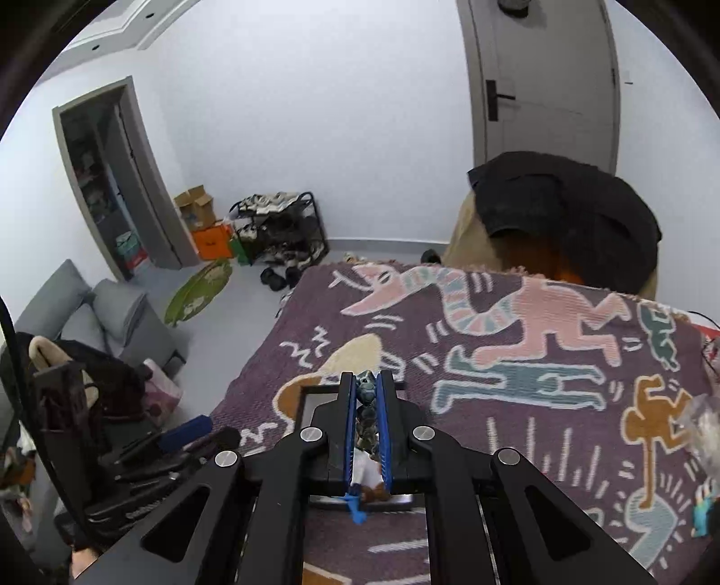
<question>Compute the norm of the vector from point column 506, row 456 to point column 458, row 133.
A) 5.1 ft
B) 10.3 ft
C) 20.6 ft
D) 41.3 ft</question>
<answer>A</answer>
<question>Compute the norm of the vector from point column 188, row 248 to point column 344, row 112.
A) 3.5 ft
B) 6.2 ft</question>
<answer>B</answer>
<question>Compute the norm of the vector from point column 131, row 245 to point column 207, row 244.
A) 4.7 ft
B) 7.3 ft
C) 17.7 ft
D) 11.4 ft</question>
<answer>A</answer>
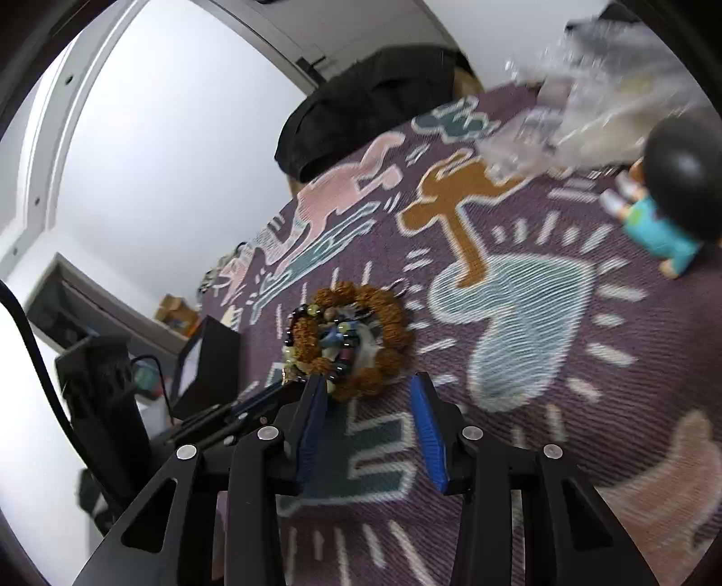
<question>Compute the norm of the vector from point column 393, row 481 to point column 150, row 372.
A) 13.0 ft
B) 28.2 ft</question>
<answer>A</answer>
<question>Compute the norm of the vector from point column 167, row 427 to point column 249, row 340.
A) 4.7 ft
B) 9.4 ft
C) 1.2 ft
D) 2.4 ft</question>
<answer>A</answer>
<question>Compute the norm of the vector from point column 340, row 357 to point column 232, row 108.
A) 2.1 ft
B) 3.5 ft
C) 5.6 ft</question>
<answer>C</answer>
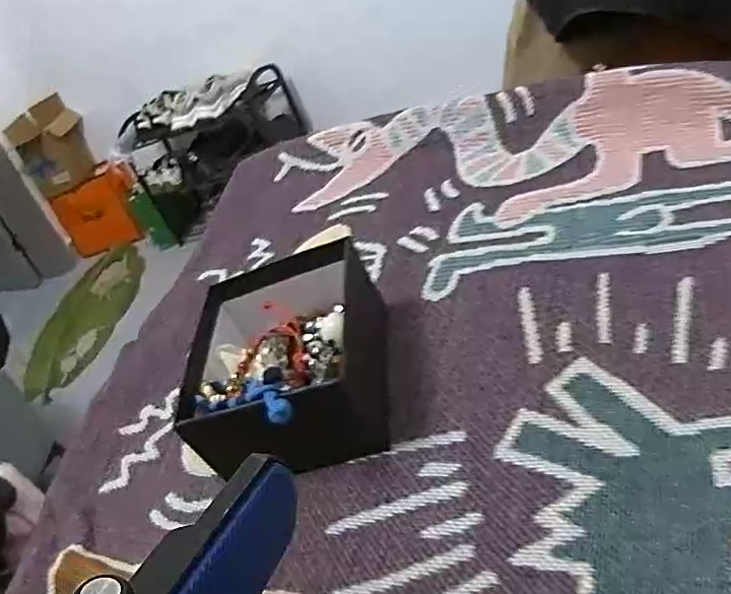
<question>Compute the norm of the vector from point column 248, row 185 to point column 571, row 21.
A) 2.5 ft
B) 0.6 ft
C) 1.2 ft
D) 5.2 ft</question>
<answer>C</answer>
<question>Compute the norm of the vector from point column 724, row 497 to point column 492, row 337.
A) 0.1 ft
B) 0.2 ft
C) 0.5 ft
D) 1.1 ft</question>
<answer>C</answer>
<question>Compute the norm of the vector from point column 726, row 157 to point column 397, row 69.
A) 5.2 ft
B) 1.8 ft
C) 2.5 ft
D) 3.6 ft</question>
<answer>A</answer>
